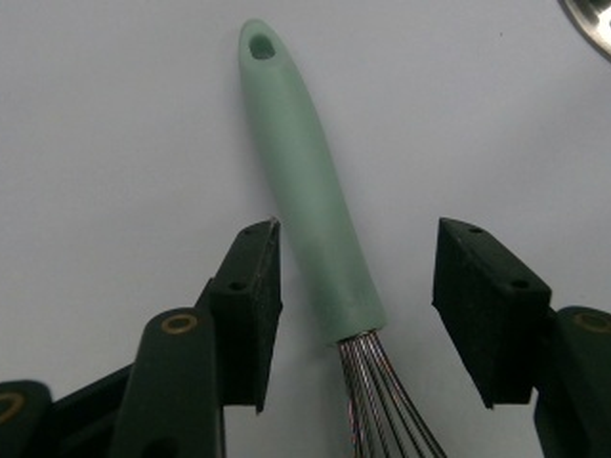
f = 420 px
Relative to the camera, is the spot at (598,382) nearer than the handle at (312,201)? yes
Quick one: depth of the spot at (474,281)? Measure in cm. about 8.1 centimetres
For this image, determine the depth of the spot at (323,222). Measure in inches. about 5.3 inches
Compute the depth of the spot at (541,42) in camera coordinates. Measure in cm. about 17.2 centimetres
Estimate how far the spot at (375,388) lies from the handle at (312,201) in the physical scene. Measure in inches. about 2.4 inches
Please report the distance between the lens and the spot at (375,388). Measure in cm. about 12.1 centimetres
